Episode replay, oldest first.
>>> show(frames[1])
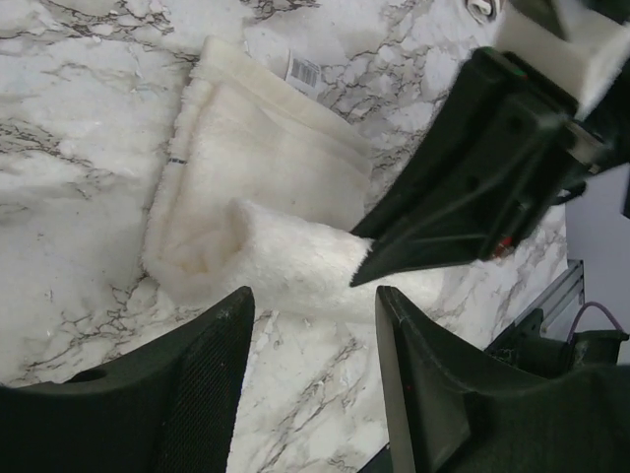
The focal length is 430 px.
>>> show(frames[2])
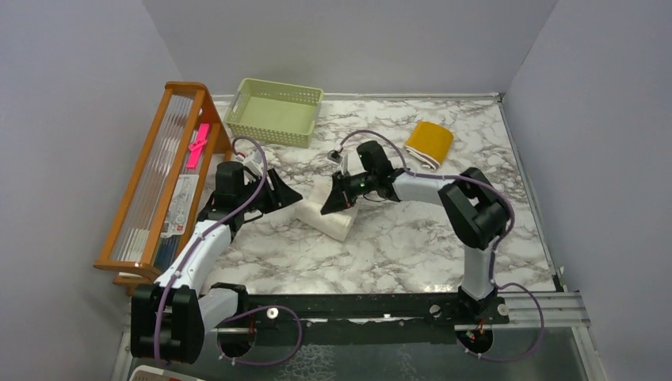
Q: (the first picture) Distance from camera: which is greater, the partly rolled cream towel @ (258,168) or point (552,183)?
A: the partly rolled cream towel @ (258,168)
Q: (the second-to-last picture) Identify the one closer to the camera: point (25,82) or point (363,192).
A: point (25,82)
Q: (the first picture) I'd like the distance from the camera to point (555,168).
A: approximately 19.7 centimeters
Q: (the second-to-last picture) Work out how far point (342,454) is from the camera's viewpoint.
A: approximately 34.8 centimeters
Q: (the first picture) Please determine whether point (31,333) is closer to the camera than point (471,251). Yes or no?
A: yes
